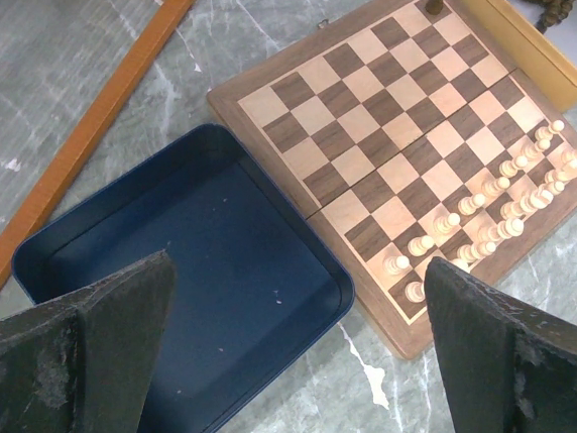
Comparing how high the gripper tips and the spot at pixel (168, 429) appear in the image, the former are higher.
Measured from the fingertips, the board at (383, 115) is 290 millimetres away.
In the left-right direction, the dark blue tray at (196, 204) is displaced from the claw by 100 millimetres left.
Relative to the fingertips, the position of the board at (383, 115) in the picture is higher.
